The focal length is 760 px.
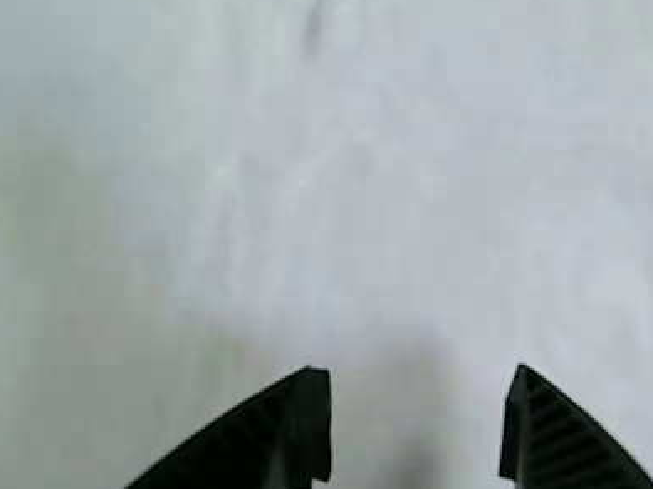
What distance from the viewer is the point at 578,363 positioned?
140 mm

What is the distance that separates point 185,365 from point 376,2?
0.091m

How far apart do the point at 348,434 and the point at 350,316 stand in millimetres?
23

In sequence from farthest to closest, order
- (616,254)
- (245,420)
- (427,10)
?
1. (427,10)
2. (616,254)
3. (245,420)

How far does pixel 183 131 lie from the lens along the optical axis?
0.576 ft

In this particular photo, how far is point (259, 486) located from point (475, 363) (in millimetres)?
59

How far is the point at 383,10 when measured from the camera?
174 millimetres

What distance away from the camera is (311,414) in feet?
0.395

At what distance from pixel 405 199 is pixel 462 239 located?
0.049ft

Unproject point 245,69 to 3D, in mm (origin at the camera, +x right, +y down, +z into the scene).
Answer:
(-18, -40, 177)

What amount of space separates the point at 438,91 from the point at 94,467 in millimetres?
106

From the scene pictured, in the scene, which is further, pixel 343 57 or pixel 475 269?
pixel 343 57

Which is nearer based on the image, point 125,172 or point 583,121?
point 583,121

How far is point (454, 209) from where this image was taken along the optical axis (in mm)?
156

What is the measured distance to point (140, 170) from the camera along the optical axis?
175 mm

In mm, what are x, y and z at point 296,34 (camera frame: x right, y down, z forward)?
(-7, -48, 178)

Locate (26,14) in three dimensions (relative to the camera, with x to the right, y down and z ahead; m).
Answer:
(-0.074, -0.057, 0.196)

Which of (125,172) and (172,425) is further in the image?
(125,172)

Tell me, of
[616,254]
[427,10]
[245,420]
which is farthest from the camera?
[427,10]

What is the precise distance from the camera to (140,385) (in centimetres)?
15.8

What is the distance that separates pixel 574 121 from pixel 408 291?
49 mm

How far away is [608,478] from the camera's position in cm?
9.7

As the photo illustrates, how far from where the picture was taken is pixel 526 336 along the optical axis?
5.67 inches
